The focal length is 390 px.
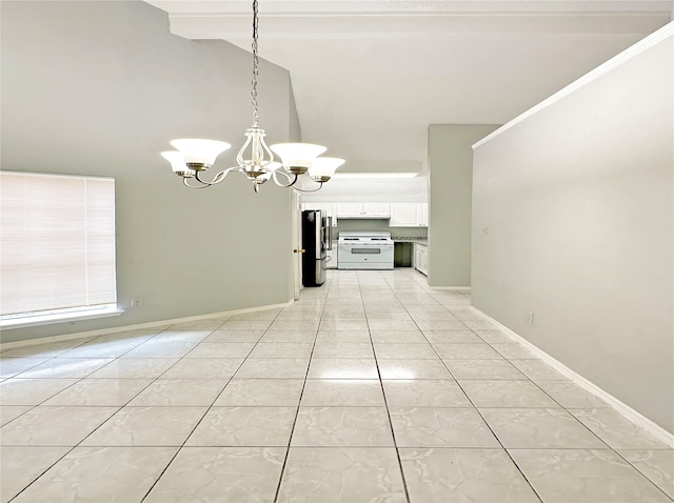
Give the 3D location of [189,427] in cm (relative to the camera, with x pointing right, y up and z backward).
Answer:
(-79, -94, -208)

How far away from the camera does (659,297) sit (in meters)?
1.98

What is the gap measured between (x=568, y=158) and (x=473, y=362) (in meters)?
1.68

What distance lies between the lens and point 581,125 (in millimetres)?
2668

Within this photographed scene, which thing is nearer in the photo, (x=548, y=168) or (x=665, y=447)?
(x=665, y=447)

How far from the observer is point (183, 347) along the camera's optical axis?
3.47 metres

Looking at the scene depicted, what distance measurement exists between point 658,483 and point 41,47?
5046 mm

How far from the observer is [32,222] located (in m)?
3.41

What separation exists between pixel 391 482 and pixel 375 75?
4.91 metres

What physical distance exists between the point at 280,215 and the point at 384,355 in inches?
95.1

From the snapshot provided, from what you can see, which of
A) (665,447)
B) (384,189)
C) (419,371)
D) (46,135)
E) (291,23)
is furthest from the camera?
(384,189)

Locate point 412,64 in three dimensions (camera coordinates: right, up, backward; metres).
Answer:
(0.97, 2.42, -5.07)

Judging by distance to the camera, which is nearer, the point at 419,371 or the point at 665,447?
the point at 665,447

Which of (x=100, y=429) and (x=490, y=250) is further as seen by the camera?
(x=490, y=250)

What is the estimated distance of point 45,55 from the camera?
3395 millimetres

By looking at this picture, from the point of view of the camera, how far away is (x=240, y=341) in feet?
12.0

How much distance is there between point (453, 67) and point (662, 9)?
7.14ft

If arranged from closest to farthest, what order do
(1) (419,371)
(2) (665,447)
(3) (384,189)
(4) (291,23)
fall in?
(2) (665,447) → (1) (419,371) → (4) (291,23) → (3) (384,189)

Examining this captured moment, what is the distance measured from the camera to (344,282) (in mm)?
7660

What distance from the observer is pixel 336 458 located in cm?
181

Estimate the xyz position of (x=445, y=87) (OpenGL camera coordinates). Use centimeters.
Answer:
(153, 229, -548)

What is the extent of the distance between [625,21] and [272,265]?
4.84m

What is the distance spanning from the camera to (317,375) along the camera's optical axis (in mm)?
2824
